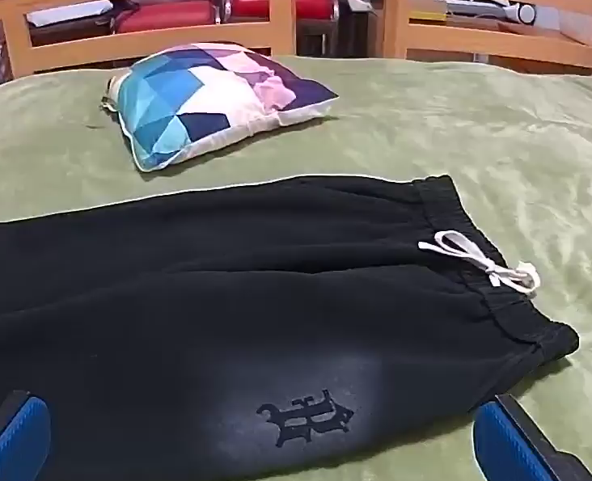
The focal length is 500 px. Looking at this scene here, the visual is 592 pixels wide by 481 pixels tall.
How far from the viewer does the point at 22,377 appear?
0.381 meters

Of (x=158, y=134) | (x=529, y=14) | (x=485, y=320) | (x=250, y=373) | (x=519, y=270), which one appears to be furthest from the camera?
(x=529, y=14)

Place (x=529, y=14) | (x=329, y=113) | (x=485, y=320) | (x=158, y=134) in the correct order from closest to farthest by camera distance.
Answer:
(x=485, y=320), (x=158, y=134), (x=329, y=113), (x=529, y=14)

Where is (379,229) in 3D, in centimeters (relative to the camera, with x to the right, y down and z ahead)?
(9.7, -1.3, 57.2)

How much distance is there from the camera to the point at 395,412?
37.1cm

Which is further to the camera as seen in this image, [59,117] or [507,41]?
[507,41]

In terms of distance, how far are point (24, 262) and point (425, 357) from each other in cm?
46.2

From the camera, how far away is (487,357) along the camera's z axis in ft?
1.377

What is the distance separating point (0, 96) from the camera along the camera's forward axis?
1.009m

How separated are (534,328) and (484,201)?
27.7cm

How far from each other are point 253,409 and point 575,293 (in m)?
0.393

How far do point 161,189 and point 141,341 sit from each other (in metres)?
0.317

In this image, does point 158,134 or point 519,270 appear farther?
point 158,134

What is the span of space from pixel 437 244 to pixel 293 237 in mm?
160

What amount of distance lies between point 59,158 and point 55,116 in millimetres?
201

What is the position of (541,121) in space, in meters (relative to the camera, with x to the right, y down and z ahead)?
(0.525, -0.254, 0.953)

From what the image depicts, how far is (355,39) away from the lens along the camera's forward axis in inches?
76.92

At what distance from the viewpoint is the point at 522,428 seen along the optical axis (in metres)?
0.090

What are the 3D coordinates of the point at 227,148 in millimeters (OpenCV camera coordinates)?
(-109, -149, 790)

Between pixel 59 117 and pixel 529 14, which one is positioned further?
pixel 529 14

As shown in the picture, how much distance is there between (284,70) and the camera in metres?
0.861

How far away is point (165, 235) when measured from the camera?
1.894ft

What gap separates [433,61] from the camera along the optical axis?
46.69 inches
